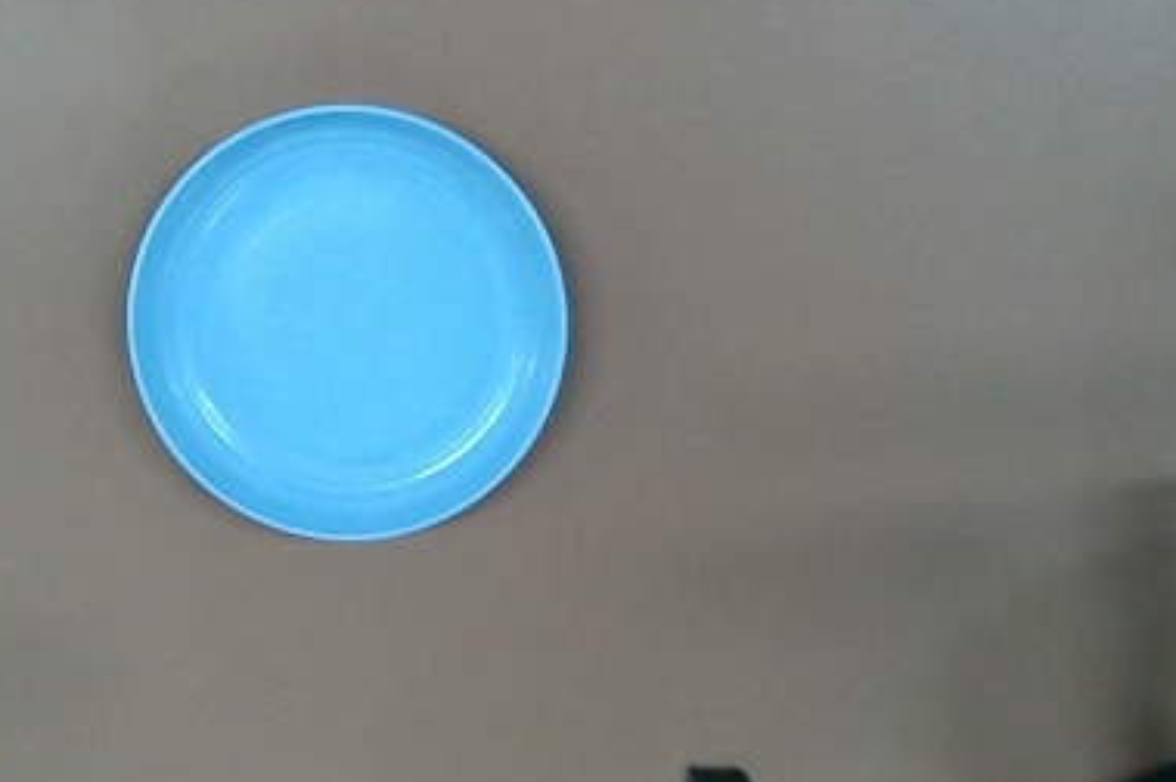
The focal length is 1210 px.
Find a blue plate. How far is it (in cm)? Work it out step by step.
Pixel: (345, 283)
Edges: (128, 322), (566, 322)
Size in pixels = 566 - 128 = 438 px
Real size ~ 20.0 cm
Depth = focal length * real size / size in pixels = 1210 * 20.0 / 438 = 55.3 cm
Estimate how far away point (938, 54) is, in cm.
54.5
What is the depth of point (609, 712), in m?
0.60
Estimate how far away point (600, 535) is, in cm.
58.5
